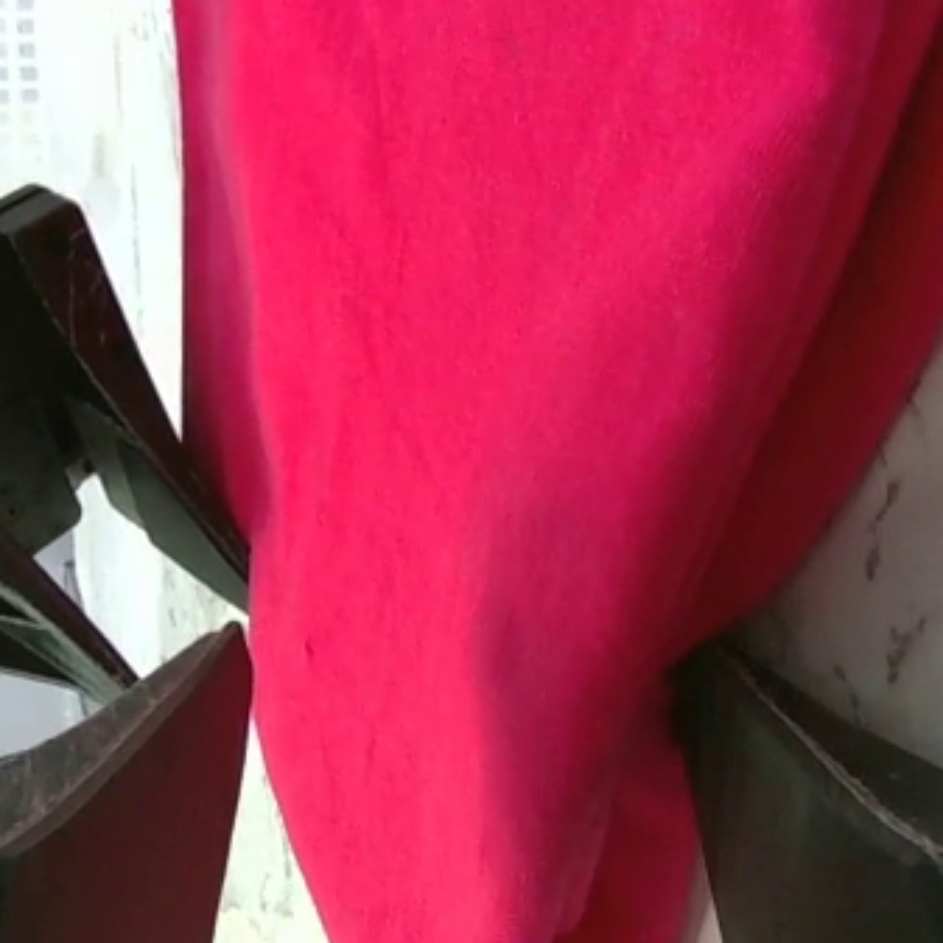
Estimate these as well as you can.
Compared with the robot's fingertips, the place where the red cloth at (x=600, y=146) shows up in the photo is higher.
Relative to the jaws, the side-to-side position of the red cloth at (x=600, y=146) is 0.016 m to the right.
